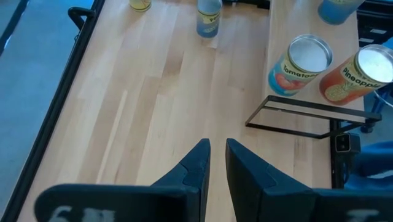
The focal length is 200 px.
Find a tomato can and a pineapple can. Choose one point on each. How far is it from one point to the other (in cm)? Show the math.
Tomato can: pixel (301, 65), depth ≈ 30.5 cm
Pineapple can: pixel (359, 74), depth ≈ 30.7 cm
Offset across the image ≈ 9.4 cm
Depth offset = 30.7 - 30.5 = 0.2 cm
Total distance = √(offset across the image² + depth offset²) = √(9.4² + 0.2²) = 9.4 cm
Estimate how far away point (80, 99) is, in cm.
53.4
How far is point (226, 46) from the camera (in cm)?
60.1
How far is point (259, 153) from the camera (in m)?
0.504
